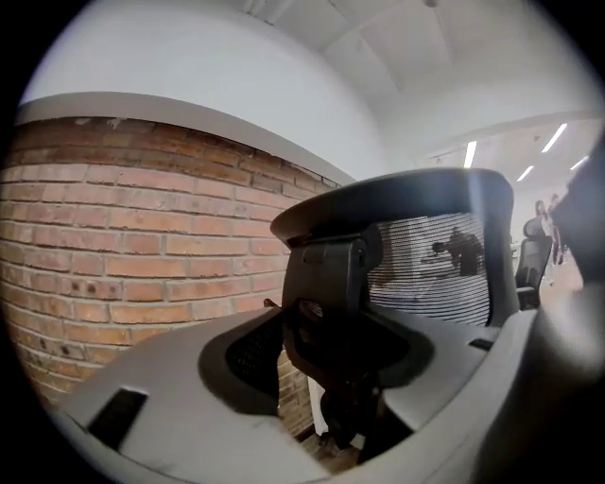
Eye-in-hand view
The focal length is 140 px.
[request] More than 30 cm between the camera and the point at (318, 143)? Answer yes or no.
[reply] yes
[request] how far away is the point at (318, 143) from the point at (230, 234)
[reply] 47.1 cm
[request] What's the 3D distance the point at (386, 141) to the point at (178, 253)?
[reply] 195.6 cm
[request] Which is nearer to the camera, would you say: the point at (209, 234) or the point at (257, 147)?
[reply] the point at (209, 234)
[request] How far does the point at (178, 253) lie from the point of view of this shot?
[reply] 28.6 cm
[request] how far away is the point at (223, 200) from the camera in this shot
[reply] 38.1 cm
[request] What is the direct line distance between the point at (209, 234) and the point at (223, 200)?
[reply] 11.0 cm
